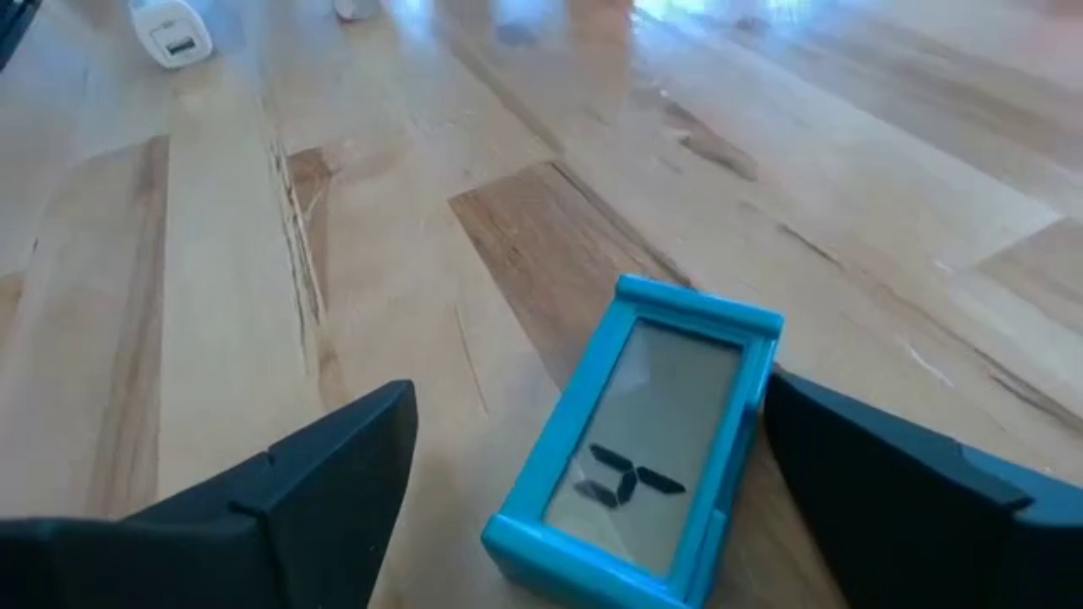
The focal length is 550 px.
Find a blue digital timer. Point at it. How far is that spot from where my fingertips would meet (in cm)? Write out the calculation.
Where the fingertips would meet: pixel (605, 398), depth ≈ 10.9 cm
Blue digital timer: pixel (652, 444), depth ≈ 9.2 cm
Ahead = object depth - fingertip depth = 9.2 - 10.9 = -1.7 cm
Right of the fingertips ≈ 0.6 cm
Down from the fingertips ≈ 0.5 cm
Distance = sqrt(ahead^2 + right^2 + down^2) = sqrt((-1.7)^2 + 0.6^2 + 0.5^2) = 1.9 cm
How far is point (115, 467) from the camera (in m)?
0.114
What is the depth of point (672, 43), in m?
0.194
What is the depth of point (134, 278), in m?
0.151
